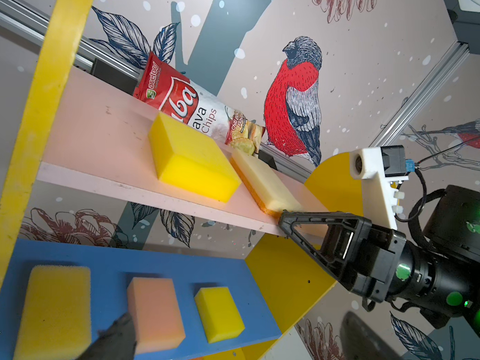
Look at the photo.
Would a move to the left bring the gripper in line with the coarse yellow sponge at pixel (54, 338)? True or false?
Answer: true
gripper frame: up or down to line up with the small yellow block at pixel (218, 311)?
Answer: In the gripper frame, the vertical direction toward the small yellow block at pixel (218, 311) is down.
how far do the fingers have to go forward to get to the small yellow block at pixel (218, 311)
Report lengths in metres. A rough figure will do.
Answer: 0.23 m forward.
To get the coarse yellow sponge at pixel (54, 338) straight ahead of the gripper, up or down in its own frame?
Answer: In the end effector's frame, pointing straight at the coarse yellow sponge at pixel (54, 338) requires the gripper to move down.
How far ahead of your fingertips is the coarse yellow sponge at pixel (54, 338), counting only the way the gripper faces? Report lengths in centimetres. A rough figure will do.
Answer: Around 11 cm forward.
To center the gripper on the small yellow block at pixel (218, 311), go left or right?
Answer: For the small yellow block at pixel (218, 311), it's left.
